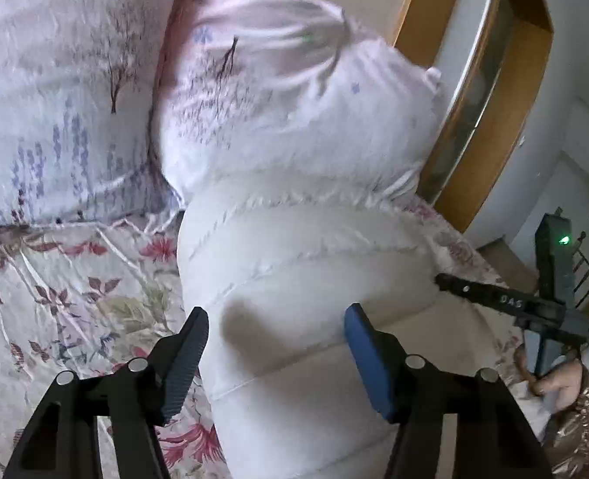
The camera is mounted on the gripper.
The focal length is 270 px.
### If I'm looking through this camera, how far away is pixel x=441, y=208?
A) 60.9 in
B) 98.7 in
A

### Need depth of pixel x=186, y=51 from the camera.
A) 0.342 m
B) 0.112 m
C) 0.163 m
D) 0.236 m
D

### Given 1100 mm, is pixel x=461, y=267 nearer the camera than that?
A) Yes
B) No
A

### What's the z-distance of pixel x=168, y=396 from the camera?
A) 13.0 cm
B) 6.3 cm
B

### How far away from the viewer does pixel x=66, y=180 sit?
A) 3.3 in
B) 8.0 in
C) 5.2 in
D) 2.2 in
B

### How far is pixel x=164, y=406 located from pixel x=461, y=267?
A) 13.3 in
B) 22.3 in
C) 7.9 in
B

